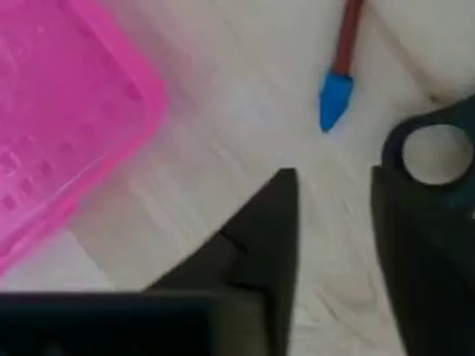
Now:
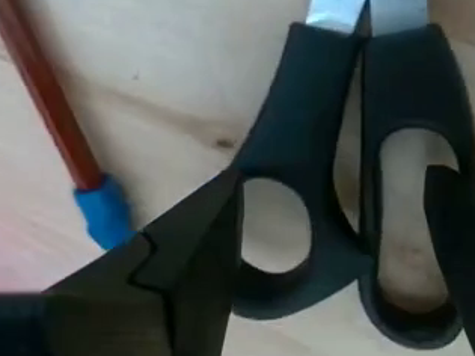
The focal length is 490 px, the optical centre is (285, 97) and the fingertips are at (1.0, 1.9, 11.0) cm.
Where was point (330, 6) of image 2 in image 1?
out of view
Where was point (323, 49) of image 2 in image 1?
out of view
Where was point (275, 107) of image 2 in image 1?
out of view
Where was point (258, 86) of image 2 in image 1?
out of view
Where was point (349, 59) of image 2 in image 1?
out of view
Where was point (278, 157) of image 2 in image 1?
[472, 125]
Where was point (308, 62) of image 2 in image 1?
out of view
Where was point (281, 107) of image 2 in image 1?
out of view
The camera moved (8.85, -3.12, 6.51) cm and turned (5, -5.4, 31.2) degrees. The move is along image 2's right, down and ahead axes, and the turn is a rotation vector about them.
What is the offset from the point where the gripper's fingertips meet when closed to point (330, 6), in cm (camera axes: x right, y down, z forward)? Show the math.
Match in image 1: out of view, so can't triangulate
Estimated depth ≈ 10.5 cm
Right of the camera = (x - centre x) · depth / focal length = (330 - 285) · 10.5 / 490 = 1.0 cm
Down from the camera = (y - centre y) · depth / focal length = (6 - 97) · 10.5 / 490 = -1.9 cm
Offset = (right, down, depth) - fingertips = (1.0, -1.9, 10.5) - (1.0, 1.9, 11.0) = (0.0, -3.8, -0.5) cm
Would closing now pinch that exact spot? no
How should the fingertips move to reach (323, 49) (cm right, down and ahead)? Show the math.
Match in image 1: out of view, so can't triangulate
Estimated depth ≈ 10.5 cm
Right of the camera = (x - centre x) · depth / focal length = (323 - 285) · 10.5 / 490 = 0.8 cm
Down from the camera = (y - centre y) · depth / focal length = (49 - 97) · 10.5 / 490 = -1.0 cm
Offset = (right, down, depth) - fingertips = (0.8, -1.0, 10.5) - (1.0, 1.9, 11.0) = (-0.2, -2.9, -0.5) cm
Would closing now pinch that exact spot? no
